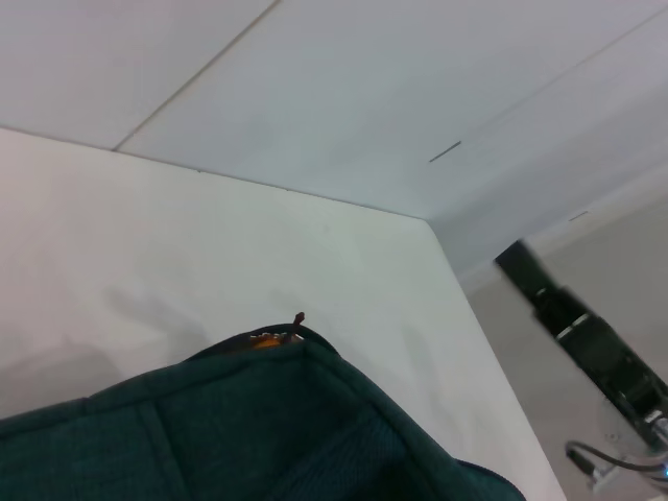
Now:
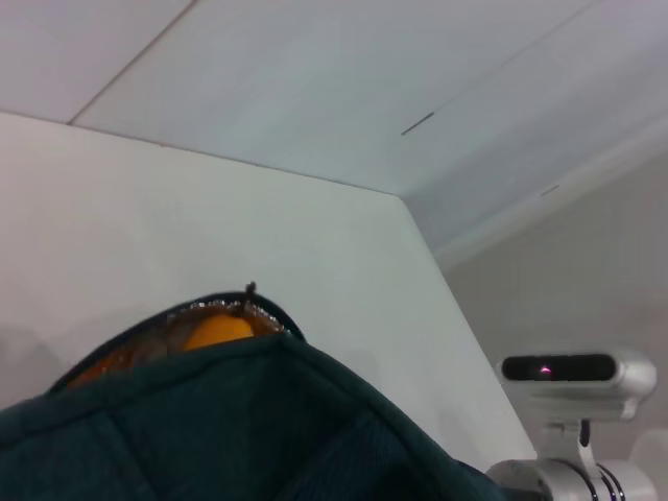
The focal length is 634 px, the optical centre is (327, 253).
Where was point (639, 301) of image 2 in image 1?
[666, 330]
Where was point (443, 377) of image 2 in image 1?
[466, 402]
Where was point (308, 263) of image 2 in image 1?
[335, 286]
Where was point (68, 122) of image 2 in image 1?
[113, 148]
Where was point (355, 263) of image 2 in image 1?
[381, 286]
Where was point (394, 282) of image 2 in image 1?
[418, 305]
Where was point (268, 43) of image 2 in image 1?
[305, 76]
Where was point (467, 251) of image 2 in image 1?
[491, 274]
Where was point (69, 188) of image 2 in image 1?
[114, 211]
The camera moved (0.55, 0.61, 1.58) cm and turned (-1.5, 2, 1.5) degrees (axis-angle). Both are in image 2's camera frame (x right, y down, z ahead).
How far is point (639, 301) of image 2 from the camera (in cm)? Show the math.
Same point in image 1: (666, 330)
Lens distortion: small
Corrected for the turn = (666, 330) rotated by (1.5, -2, -1.5) degrees = (639, 304)
Shift in y = 304 - 301 = 3 px, too small to triangulate
Depth ≈ 146.8 cm
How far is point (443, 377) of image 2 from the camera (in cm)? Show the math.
Same point in image 1: (466, 402)
Lens distortion: small
Corrected for the turn = (466, 402) rotated by (1.5, -2, -1.5) degrees = (446, 380)
Shift in x = 446 - 443 = 3 px, too small to triangulate
Depth ≈ 76.9 cm
